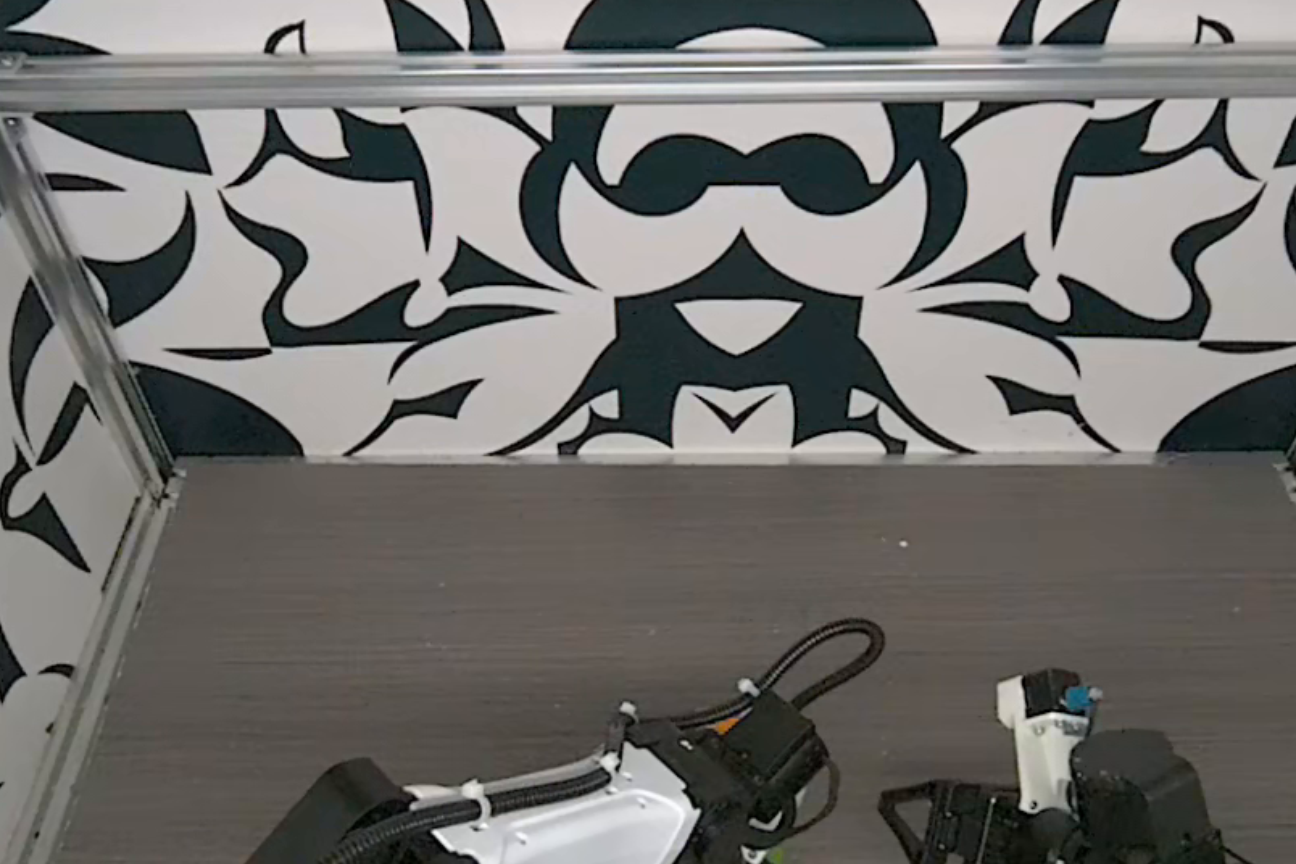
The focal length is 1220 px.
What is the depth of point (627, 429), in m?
1.254
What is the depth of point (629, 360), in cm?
117.9
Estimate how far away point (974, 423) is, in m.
1.247
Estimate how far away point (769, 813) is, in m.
0.767
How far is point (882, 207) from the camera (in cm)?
106.9
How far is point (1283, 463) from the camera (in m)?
1.271
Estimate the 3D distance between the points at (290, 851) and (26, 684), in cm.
67.6
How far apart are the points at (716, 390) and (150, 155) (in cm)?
54.3
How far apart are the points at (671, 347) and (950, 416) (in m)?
0.297
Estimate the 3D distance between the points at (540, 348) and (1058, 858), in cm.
69.6
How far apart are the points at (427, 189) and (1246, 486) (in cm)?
86.0
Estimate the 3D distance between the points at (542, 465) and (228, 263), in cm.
35.7
